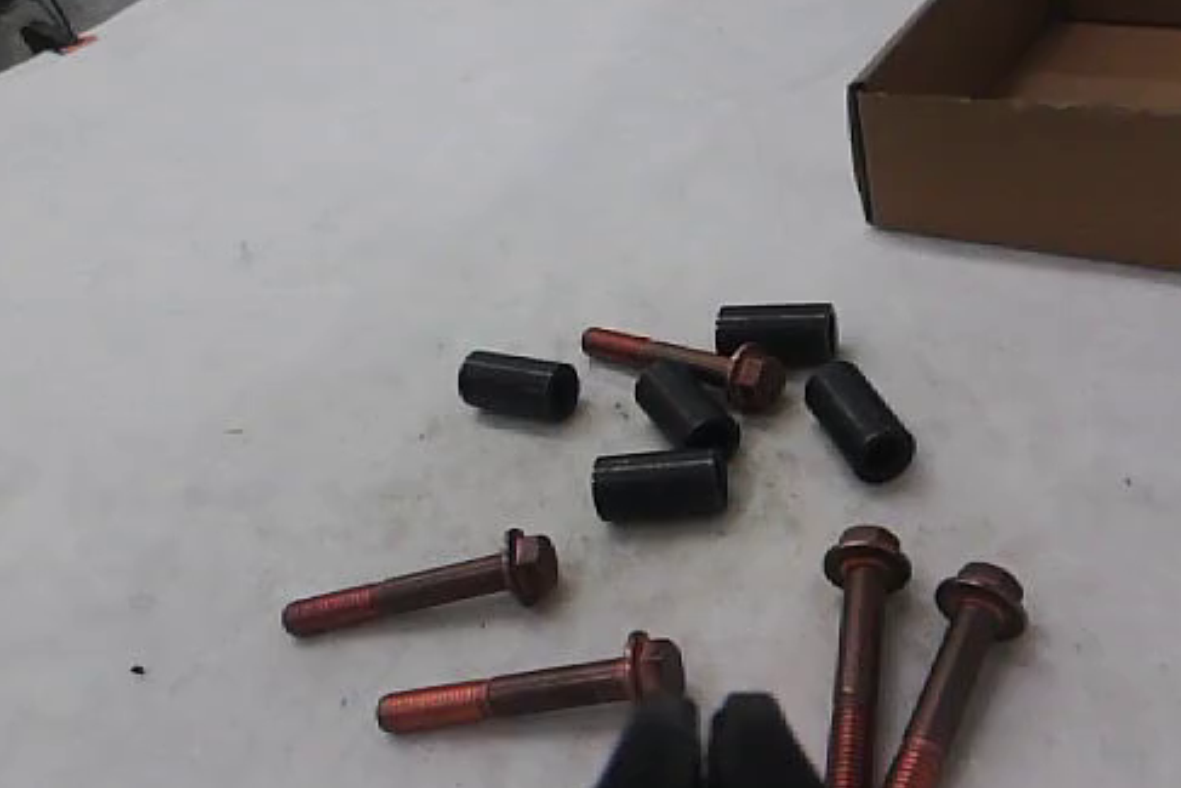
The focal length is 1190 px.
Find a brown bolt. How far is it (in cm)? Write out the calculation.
Location: (525, 570)
Endpoints: (298, 599), (555, 562)
Apparent span = sqrt((555 - 298)^2 + (599 - 562)^2) = 260 px
Real span: about 6.9 cm
Distance = focal length * real span / apparent span = 1190 * 6.9 / 260 = 31.6 cm
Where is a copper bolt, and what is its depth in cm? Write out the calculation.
Location: (648, 670)
Endpoints: (379, 702), (679, 662)
Apparent span = sqrt((679 - 379)^2 + (702 - 662)^2) = 303 px
Real span: about 7.0 cm
Distance = focal length * real span / apparent span = 1190 * 7.0 / 303 = 27.5 cm
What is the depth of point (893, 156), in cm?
36.7
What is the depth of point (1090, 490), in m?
0.290
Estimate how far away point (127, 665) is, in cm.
30.6
